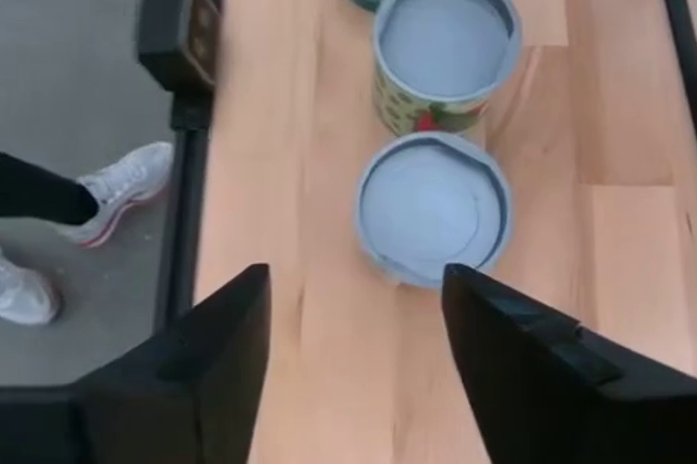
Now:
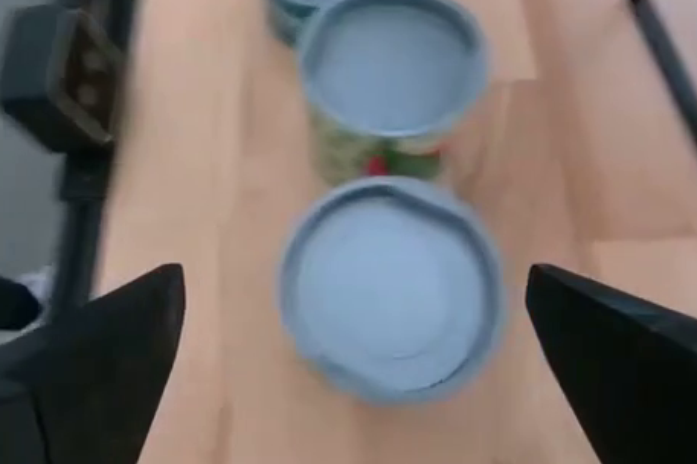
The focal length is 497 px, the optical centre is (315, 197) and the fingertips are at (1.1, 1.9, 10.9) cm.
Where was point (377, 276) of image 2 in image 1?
[424, 202]
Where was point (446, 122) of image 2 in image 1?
[482, 92]
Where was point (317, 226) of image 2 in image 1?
[384, 164]
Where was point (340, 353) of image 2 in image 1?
[395, 254]
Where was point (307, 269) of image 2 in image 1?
[372, 195]
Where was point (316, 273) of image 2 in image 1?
[379, 198]
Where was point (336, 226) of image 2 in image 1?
[396, 165]
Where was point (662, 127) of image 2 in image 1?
[664, 92]
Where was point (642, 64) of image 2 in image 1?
[659, 36]
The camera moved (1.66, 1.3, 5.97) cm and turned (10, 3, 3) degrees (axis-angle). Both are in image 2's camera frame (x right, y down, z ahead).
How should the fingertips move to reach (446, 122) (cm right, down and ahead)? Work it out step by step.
Match in image 1: (482, 92)
Lens distortion: small
Without the rotation = (482, 92) rotated by (-10, -3, -3) degrees = (447, 174)
Shift in y = 174 - 122 = 52 px
Pixels from centre = 174 - 197 = -23 px
Depth = (focal length × move down - pixels from centre × move ahead) / shift = (497 × 1.3 - (-23) × 5.97) / 52 = (646.1 - (-137.31)) / 52 = 783.41 / 52 = 15.1 cm
Right of the camera = (x - centre x) × depth / focal length = (446 - 315) × 15.1 / 497 = 4.0 cm
Down from the camera = (y - centre y) × depth / focal length = (122 - 197) × 15.1 / 497 = -2.3 cm
From the fingertips = (right, down, depth) - fingertips = (4.0, -2.3, 15.1) - (1.1, 1.9, 10.9) = (2.9, -4.2, 4.2) cm
Would the fingertips close on that exact spot? no
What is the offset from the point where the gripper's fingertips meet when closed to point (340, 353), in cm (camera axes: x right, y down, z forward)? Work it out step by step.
Match in image 1: (395, 254)
Lens distortion: small
Without the rotation = (395, 254) rotated by (-10, -3, -3) degrees = (376, 340)
Shift in x = 376 - 340 = 36 px
Pixels from centre = 376 - 315 = 61 px
Depth = (focal length × move right - pixels from centre × move ahead) / shift = (497 × 1.66 - 61 × 5.97) / 36 = (825.02 - 364.17) / 36 = 460.85 / 36 = 12.8 cm
Right of the camera = (x - centre x) × depth / focal length = (340 - 315) × 12.8 / 497 = 0.6 cm
Down from the camera = (y - centre y) × depth / focal length = (353 - 197) × 12.8 / 497 = 4.0 cm
From the fingertips = (right, down, depth) - fingertips = (0.6, 4.0, 12.8) - (1.1, 1.9, 10.9) = (-0.5, 2.1, 1.9) cm
Would the fingertips close on that exact spot? no
